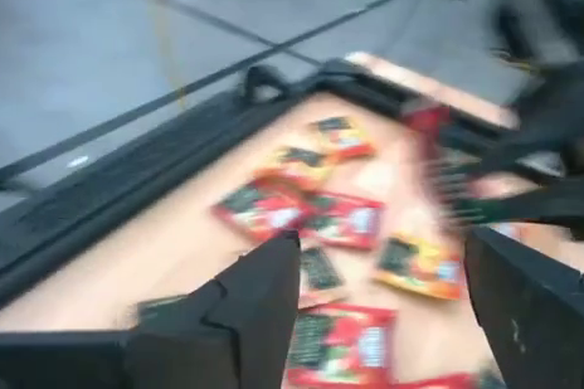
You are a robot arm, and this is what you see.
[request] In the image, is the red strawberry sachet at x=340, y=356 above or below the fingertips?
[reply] Below.
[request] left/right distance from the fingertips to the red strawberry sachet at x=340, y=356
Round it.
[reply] Left by 0.01 meters.
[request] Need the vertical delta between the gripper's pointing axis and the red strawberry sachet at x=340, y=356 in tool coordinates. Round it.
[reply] Down by 0.17 meters.
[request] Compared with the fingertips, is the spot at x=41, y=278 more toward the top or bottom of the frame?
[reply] Bottom.
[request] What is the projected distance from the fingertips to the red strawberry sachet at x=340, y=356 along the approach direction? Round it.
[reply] About 0.12 meters.
